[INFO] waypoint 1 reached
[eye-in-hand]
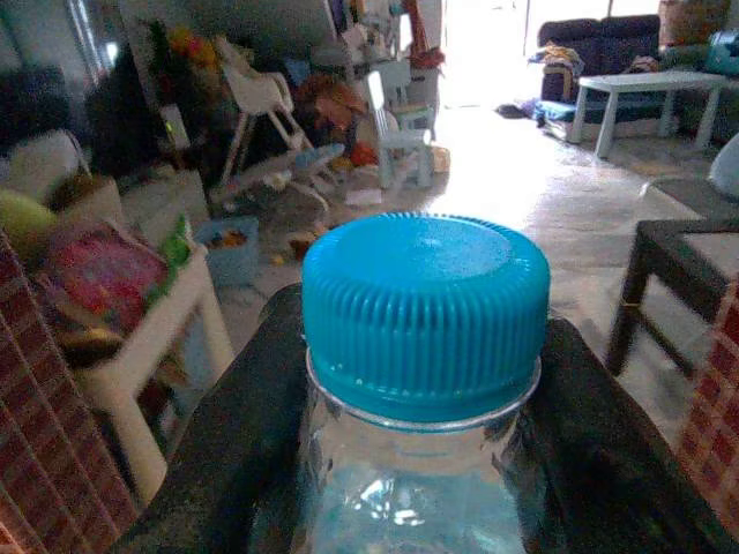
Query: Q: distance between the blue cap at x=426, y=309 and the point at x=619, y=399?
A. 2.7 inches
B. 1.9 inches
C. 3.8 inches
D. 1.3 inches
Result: D
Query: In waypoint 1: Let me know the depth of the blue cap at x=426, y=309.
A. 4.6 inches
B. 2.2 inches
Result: B
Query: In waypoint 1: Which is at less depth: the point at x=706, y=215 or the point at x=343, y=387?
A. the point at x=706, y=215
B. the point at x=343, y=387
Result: B
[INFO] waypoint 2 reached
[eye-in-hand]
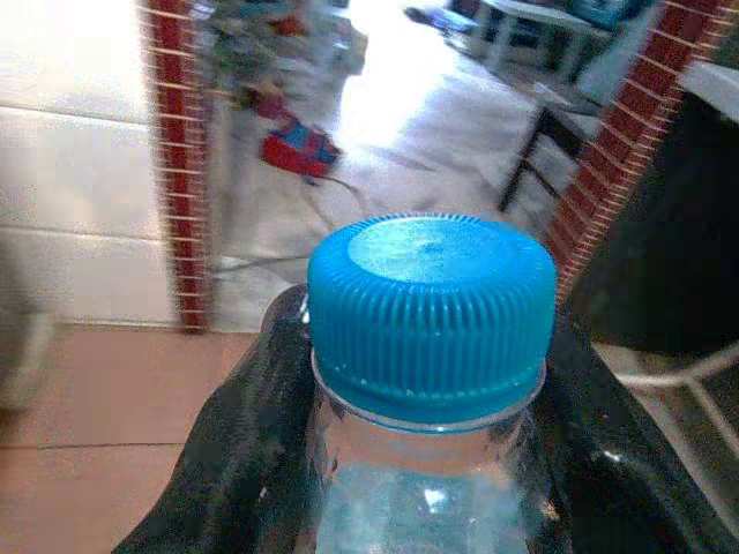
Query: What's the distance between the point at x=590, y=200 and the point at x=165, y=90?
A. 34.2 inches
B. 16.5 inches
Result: A
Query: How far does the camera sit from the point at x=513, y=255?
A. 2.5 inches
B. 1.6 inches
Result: A
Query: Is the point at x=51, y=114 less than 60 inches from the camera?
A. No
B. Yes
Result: B
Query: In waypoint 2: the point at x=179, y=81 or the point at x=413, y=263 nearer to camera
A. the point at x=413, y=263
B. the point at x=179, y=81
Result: A
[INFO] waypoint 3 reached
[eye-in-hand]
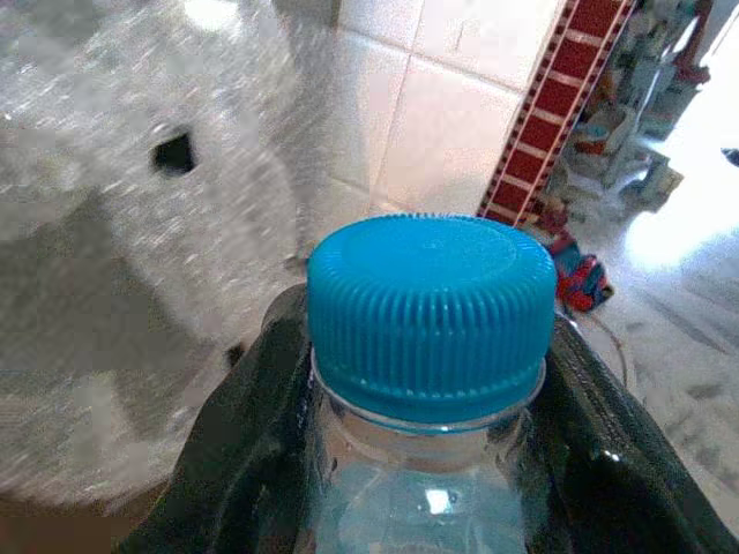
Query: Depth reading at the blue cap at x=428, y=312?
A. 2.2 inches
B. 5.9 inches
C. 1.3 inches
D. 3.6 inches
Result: A
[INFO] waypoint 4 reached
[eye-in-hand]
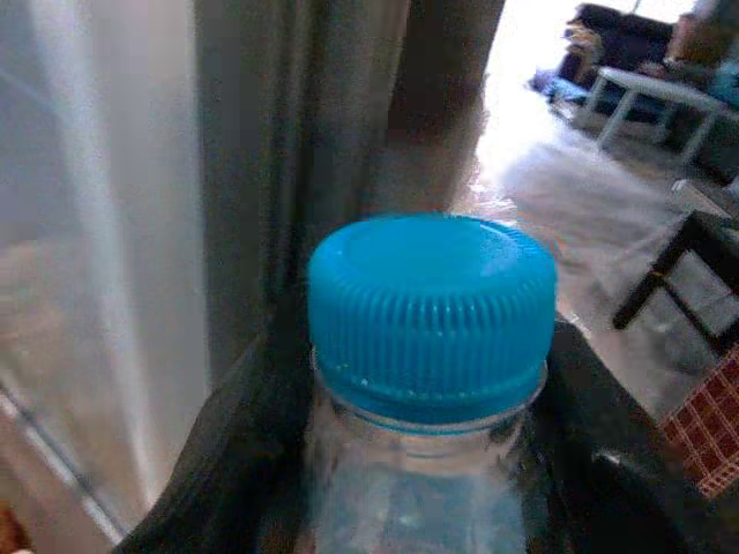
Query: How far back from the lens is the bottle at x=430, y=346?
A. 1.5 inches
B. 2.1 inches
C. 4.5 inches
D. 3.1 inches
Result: B
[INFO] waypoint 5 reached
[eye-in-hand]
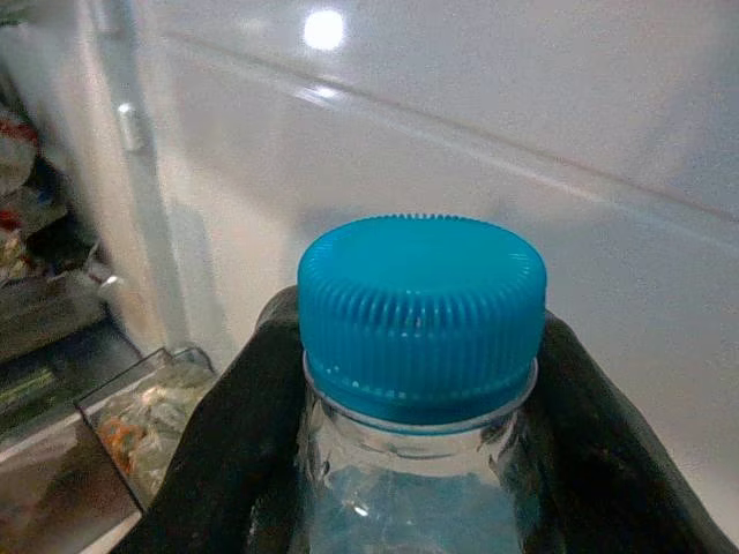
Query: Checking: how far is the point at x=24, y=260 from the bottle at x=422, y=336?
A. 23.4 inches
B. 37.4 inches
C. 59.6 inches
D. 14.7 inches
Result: A
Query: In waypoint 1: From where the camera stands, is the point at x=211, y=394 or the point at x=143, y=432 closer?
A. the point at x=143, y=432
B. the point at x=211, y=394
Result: B
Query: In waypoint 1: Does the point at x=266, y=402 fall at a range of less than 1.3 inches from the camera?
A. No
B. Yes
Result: A
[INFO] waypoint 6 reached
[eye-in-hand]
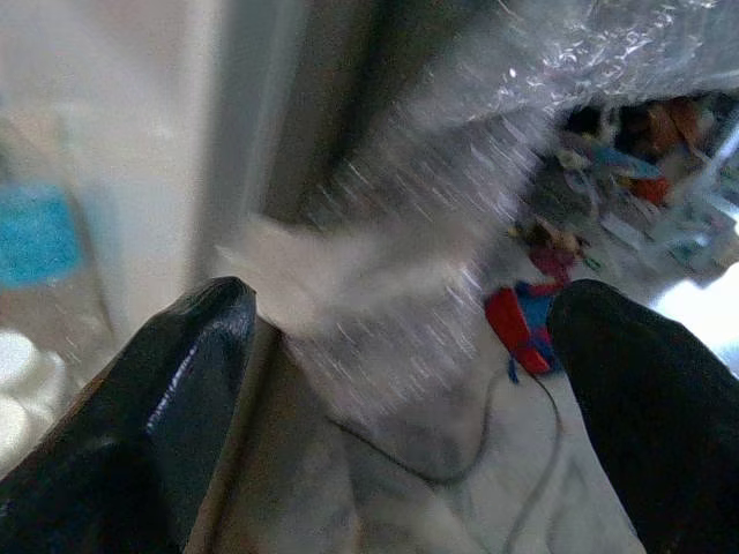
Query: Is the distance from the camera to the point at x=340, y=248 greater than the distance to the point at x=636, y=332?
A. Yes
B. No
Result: A
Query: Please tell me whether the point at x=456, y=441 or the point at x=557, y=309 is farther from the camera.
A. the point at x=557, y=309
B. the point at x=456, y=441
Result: B
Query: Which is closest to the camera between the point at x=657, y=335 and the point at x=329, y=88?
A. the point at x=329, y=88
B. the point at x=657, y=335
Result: B
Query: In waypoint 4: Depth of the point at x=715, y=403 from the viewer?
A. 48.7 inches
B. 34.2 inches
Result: B
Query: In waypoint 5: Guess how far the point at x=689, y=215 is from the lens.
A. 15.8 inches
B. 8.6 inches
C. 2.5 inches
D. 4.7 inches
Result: D
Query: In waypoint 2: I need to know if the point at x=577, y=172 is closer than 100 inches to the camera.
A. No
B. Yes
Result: B
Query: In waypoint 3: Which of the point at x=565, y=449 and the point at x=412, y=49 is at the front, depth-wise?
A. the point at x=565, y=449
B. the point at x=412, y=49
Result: A
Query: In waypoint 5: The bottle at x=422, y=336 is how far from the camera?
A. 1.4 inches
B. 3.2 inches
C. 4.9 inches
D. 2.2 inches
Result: D
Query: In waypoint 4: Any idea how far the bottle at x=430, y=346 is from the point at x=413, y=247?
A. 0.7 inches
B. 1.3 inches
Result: A
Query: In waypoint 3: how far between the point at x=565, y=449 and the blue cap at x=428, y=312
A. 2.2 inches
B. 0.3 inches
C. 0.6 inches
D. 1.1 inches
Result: D
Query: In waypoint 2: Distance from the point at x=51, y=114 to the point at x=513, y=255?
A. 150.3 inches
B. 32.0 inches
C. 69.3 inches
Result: B
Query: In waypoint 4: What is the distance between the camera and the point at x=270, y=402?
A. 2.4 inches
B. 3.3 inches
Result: A
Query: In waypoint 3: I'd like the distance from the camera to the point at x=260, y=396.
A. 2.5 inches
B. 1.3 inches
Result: A
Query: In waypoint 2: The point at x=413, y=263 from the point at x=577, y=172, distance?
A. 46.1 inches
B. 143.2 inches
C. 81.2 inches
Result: A
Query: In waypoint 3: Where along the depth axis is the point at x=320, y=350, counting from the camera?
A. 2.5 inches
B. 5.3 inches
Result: A
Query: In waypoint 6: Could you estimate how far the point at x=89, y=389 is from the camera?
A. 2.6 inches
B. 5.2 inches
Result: A
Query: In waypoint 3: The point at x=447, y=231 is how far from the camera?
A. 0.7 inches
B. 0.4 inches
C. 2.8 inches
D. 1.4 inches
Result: C
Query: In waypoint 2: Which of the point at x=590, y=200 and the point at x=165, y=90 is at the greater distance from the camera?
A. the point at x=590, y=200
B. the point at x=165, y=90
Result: A
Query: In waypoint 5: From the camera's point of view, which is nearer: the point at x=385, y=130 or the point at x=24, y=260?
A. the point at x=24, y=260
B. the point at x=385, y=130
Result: B
